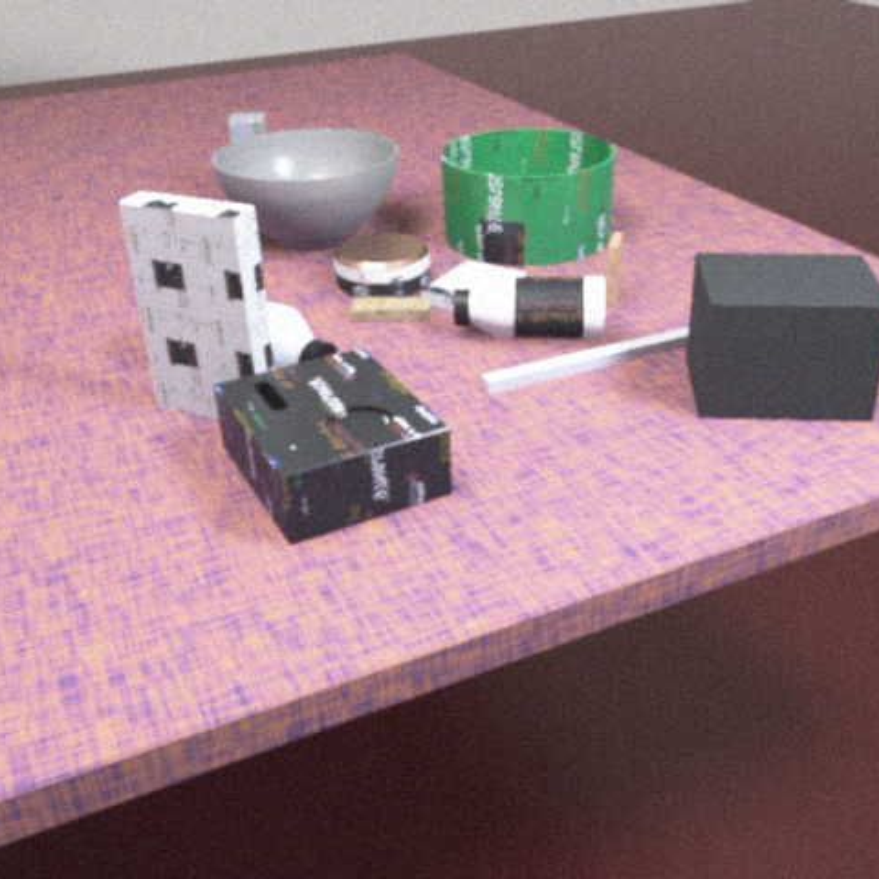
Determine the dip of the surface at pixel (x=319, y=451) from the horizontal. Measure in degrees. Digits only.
0
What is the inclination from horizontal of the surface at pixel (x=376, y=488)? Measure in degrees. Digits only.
90
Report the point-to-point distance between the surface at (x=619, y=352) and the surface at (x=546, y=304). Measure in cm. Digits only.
6.9
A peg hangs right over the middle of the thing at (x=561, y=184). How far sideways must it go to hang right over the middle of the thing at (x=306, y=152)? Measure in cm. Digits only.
21.4
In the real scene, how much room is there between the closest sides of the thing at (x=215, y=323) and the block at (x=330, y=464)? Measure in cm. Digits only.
0.7
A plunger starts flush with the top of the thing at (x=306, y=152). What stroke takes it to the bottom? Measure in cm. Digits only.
8.1
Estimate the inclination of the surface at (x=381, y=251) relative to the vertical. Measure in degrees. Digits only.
90
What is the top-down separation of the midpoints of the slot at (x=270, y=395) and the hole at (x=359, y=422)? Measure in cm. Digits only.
7.1
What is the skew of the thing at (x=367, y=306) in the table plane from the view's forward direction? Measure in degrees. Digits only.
85
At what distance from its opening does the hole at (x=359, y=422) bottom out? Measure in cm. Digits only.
0.4
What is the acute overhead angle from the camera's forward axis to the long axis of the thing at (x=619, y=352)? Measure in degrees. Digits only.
68
